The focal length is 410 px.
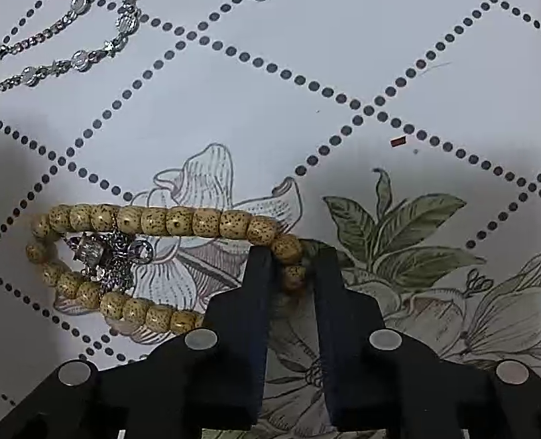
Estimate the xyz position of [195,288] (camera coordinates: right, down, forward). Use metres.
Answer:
(-0.024, 0.023, 0.133)

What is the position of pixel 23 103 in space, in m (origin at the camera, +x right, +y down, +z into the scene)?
(-0.092, -0.039, 0.129)

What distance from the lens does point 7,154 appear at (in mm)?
131

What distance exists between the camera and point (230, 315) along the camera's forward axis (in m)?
0.096

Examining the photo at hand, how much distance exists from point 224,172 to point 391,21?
0.241 ft

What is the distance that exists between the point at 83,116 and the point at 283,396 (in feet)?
0.388

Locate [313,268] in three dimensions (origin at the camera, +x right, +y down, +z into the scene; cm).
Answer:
(1.2, 1.4, 11.6)

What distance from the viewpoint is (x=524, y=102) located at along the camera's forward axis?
119 mm

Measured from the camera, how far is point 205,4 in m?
0.121

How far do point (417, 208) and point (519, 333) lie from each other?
2.56 inches

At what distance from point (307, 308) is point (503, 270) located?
0.069 meters

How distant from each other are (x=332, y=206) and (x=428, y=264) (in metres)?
0.038

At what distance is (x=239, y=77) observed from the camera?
0.407ft

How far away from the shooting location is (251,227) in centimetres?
12.3

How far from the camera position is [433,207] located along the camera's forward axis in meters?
0.126

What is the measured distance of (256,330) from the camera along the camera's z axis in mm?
91

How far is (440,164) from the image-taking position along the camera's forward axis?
124 mm

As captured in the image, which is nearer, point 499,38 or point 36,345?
point 499,38

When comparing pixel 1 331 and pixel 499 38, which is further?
pixel 1 331

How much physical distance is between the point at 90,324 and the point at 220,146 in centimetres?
8.0
